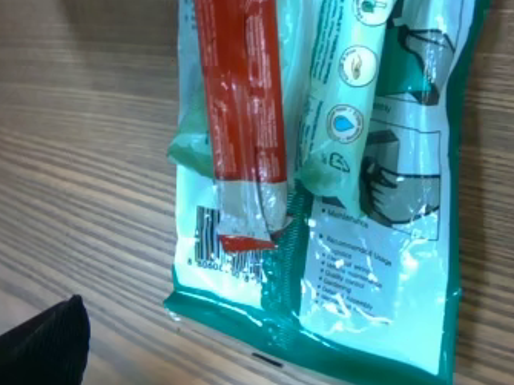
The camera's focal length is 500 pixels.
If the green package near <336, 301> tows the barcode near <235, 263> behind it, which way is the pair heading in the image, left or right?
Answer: right
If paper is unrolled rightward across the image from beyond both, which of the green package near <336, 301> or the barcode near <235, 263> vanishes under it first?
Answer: the barcode
